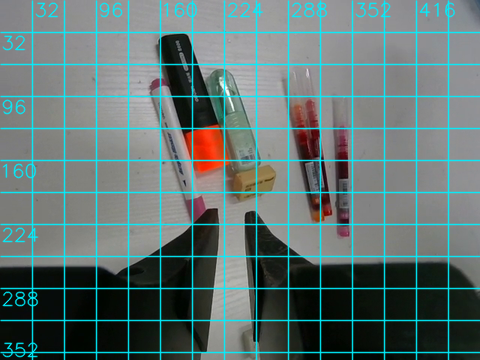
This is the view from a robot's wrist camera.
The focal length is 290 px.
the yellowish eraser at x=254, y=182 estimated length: 4 centimeters
